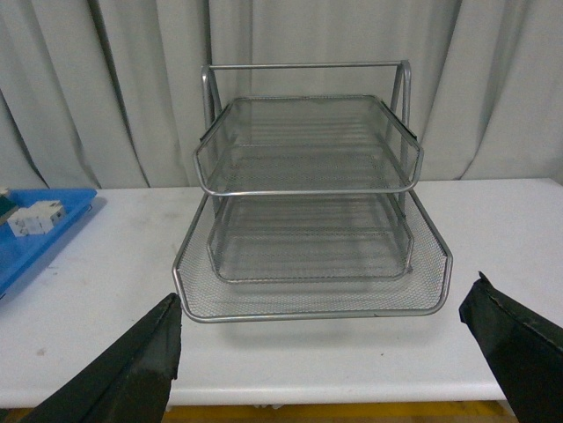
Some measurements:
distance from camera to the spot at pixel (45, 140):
67.8 centimeters
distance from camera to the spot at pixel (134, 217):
64.4 centimeters
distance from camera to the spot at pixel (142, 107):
64.5 centimeters
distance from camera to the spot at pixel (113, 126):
66.3 centimeters
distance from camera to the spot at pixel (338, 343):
40.2 centimeters
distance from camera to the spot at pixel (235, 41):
58.4 centimeters
